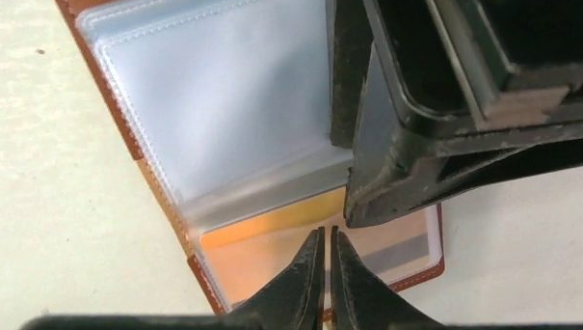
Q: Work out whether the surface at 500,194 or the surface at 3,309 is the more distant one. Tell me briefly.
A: The surface at 500,194, by depth.
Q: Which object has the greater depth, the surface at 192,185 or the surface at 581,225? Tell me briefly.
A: The surface at 581,225 sits farther back.
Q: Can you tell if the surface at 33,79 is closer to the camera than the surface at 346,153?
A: Yes
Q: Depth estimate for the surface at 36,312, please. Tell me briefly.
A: 15.5 centimetres.
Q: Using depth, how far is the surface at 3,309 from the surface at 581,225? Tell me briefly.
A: Best guess: 26.8 centimetres.
